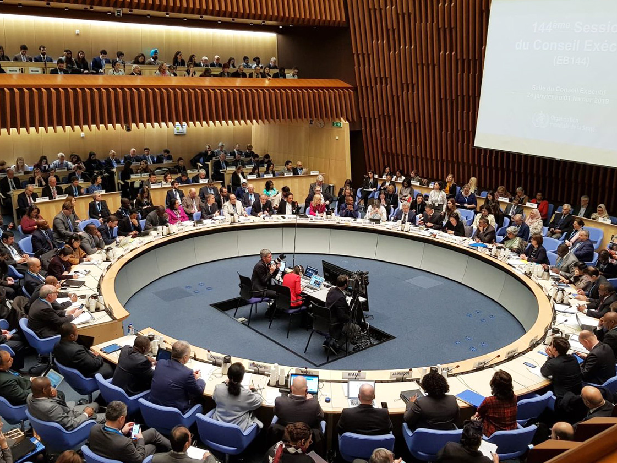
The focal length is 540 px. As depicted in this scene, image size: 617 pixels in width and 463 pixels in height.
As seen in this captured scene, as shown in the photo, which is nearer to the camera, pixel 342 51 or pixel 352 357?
pixel 352 357

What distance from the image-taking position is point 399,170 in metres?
15.1

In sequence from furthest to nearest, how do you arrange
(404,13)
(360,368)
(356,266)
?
(404,13)
(356,266)
(360,368)

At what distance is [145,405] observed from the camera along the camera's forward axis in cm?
448

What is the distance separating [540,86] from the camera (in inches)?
435

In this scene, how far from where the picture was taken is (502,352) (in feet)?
19.3

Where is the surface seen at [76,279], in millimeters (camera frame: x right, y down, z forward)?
(-3154, 652, 7379)

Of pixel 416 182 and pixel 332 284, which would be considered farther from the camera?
pixel 416 182

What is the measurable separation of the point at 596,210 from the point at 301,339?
25.5 ft

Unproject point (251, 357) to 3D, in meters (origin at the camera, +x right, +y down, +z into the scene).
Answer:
(-0.73, 1.63, 7.03)

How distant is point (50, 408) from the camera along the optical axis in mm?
4228

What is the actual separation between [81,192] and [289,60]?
9243mm

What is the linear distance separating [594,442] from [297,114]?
1455 cm

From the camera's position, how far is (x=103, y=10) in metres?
14.6

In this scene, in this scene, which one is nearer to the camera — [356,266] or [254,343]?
[254,343]

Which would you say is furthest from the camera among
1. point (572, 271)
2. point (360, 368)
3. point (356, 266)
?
point (356, 266)

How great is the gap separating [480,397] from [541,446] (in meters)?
3.65

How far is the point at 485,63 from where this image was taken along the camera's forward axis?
1198 cm

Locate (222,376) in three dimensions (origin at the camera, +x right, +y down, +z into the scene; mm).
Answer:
(-831, 1392, 5217)

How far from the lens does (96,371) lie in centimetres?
526

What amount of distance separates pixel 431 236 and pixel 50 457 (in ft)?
24.4

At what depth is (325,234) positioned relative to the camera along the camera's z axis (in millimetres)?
11142

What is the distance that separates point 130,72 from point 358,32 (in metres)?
6.29
